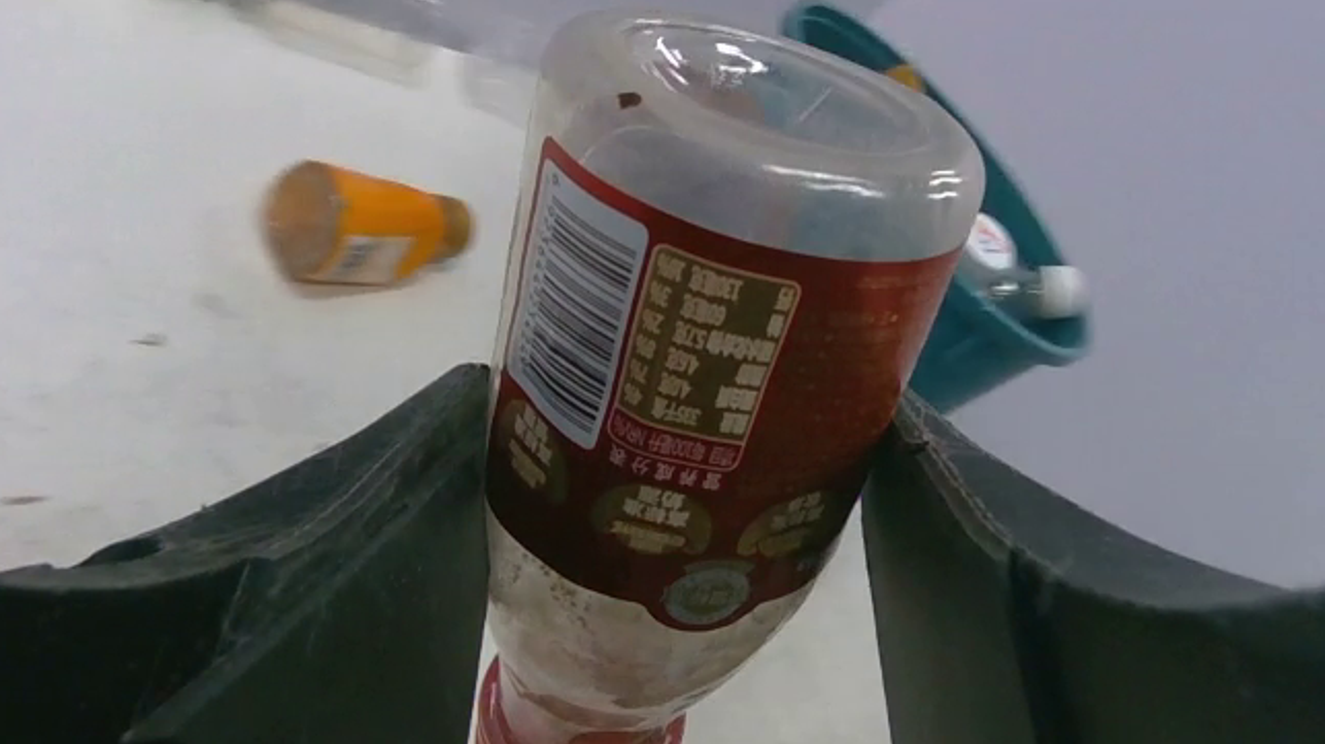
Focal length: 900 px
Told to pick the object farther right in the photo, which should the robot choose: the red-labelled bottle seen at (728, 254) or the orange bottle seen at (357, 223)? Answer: the red-labelled bottle
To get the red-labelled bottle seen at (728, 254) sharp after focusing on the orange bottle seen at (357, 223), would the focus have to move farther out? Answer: no
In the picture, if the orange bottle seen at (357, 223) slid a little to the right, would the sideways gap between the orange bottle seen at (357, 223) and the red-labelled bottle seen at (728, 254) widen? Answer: no
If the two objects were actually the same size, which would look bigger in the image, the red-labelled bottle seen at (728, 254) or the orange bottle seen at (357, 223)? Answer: the red-labelled bottle
